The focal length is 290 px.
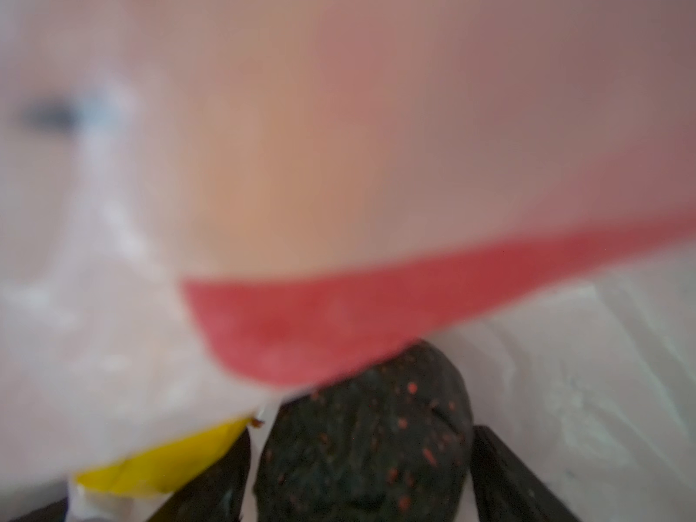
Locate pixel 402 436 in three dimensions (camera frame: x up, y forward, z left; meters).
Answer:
(-0.039, 0.068, -0.013)

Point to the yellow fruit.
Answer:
(163, 466)

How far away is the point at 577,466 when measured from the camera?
0.08m

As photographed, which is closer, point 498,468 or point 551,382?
point 498,468

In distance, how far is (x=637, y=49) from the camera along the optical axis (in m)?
0.09

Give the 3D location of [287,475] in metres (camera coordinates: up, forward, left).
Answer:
(-0.050, 0.070, 0.015)

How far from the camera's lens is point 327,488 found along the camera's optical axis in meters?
0.07

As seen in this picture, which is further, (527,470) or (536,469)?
(536,469)

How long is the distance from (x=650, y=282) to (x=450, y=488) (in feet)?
0.27

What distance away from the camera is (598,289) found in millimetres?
87

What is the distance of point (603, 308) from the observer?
0.09 m

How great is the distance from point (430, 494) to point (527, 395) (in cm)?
4.8

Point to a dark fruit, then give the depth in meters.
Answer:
[367, 451], 0.068 meters

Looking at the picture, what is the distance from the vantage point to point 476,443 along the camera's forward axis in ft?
0.26

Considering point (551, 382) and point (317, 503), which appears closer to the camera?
point (317, 503)

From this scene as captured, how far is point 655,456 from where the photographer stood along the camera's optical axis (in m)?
0.08

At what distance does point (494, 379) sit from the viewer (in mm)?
94
